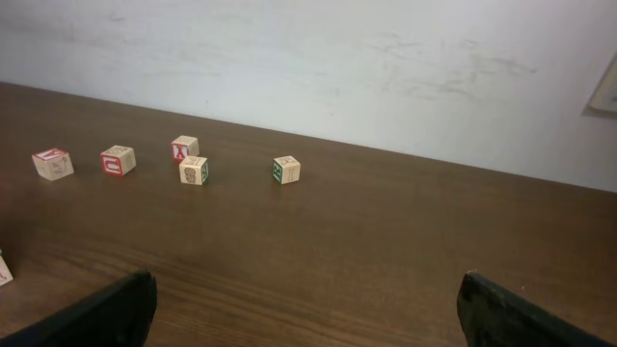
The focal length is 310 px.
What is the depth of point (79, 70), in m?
0.693
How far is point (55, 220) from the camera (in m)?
0.355
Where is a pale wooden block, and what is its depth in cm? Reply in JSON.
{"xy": [52, 160], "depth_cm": 41.4}
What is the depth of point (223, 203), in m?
0.419
